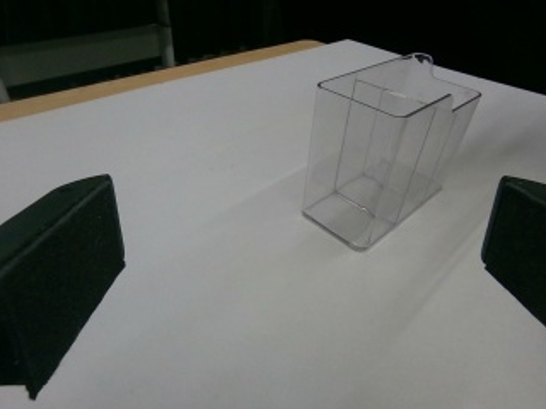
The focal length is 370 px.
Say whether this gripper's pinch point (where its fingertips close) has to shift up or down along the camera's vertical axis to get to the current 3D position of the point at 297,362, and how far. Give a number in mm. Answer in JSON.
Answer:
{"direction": "down", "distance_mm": 81}

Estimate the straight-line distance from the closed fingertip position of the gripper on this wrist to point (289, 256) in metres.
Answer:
0.147

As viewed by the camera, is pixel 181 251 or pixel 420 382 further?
pixel 181 251

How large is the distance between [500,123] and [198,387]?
451 millimetres

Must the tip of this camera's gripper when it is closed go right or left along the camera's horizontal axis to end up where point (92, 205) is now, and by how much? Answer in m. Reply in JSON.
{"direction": "left", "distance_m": 0.047}

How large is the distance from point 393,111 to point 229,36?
256.9cm

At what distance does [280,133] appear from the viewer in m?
0.395

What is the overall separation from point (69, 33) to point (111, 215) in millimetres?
1968

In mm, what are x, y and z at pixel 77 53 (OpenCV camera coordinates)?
(-850, -658, 1607)

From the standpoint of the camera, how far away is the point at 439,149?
263 millimetres

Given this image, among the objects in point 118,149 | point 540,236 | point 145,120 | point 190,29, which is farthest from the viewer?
point 190,29

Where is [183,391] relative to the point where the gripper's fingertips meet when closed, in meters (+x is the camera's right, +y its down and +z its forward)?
(-0.054, 0.089, 0.068)

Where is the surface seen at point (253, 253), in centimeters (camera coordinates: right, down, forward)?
(-1.3, 3.3, 25.5)

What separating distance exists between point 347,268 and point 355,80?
0.421 ft

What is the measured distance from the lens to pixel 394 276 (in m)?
0.243

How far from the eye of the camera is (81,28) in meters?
1.672

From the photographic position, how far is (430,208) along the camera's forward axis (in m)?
0.303

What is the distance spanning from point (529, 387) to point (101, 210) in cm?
22.0

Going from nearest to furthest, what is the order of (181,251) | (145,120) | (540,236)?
(540,236) → (181,251) → (145,120)

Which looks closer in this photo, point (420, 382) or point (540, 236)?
point (540, 236)

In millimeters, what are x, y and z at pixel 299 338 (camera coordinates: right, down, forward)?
(15, 74, 204)

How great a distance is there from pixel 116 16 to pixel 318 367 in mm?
2008

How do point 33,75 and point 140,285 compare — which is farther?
point 33,75

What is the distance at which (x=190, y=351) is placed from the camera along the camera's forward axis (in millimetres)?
196

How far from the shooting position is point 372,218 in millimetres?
242

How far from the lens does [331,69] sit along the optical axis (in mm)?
570

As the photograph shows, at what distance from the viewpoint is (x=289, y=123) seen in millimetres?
415
